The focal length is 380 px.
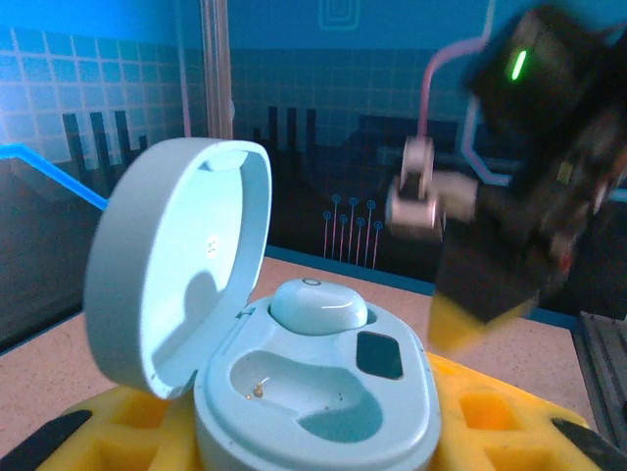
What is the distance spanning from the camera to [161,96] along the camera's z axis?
69.1 cm

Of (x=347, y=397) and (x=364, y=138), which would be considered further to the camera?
(x=364, y=138)

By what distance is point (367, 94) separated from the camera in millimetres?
680

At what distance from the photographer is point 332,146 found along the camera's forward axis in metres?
0.742

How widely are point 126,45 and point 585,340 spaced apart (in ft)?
2.813

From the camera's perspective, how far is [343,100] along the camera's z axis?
2.306 feet

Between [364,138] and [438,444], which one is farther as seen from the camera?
[364,138]

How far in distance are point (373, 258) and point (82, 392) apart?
53.5 centimetres

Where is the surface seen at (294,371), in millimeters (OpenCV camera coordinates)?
(-4, 27, 76)

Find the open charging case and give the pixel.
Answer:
(313,393)

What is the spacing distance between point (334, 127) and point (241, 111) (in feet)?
0.697

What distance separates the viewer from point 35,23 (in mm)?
493

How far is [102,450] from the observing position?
0.063 metres

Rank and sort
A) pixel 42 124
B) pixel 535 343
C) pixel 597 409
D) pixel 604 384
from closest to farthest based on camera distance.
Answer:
pixel 597 409
pixel 604 384
pixel 42 124
pixel 535 343

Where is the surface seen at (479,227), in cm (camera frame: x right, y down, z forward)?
(10.3, -0.5, 23.5)

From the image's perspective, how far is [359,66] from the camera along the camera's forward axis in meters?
0.671

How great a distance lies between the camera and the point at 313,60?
703 millimetres

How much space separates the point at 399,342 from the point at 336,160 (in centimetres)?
68.3
